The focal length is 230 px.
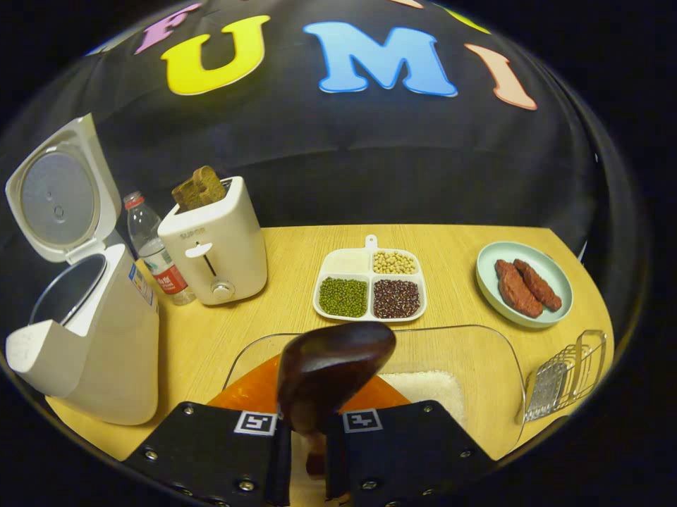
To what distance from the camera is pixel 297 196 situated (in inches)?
22.22

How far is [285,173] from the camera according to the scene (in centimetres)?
52.9

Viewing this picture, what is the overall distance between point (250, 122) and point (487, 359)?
26.90 inches

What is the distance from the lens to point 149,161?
1.479 ft

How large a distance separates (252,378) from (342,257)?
0.31 meters

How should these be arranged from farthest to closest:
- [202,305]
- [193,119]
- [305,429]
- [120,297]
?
1. [193,119]
2. [202,305]
3. [120,297]
4. [305,429]

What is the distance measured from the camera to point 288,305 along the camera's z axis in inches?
12.65

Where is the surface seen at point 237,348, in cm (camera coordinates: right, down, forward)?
(-12.9, 14.2, 25.5)

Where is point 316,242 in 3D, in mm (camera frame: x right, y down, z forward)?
(-43, -25, 464)

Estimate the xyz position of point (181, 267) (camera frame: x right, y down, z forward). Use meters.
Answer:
(-0.217, 0.021, 0.265)

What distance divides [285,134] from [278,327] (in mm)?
477

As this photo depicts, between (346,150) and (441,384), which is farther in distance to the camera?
(346,150)

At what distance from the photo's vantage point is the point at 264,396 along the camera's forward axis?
7.9 centimetres

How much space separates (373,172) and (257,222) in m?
0.31

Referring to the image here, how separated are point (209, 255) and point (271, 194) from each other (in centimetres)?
35.0

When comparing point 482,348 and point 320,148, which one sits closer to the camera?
point 482,348

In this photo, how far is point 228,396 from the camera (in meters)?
0.07

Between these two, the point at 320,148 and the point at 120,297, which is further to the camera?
the point at 320,148

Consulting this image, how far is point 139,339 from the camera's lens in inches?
7.23

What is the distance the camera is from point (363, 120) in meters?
0.45

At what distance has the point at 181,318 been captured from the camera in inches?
11.75

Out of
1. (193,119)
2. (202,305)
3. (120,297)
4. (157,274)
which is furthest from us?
(193,119)

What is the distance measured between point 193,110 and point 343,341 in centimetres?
68.4
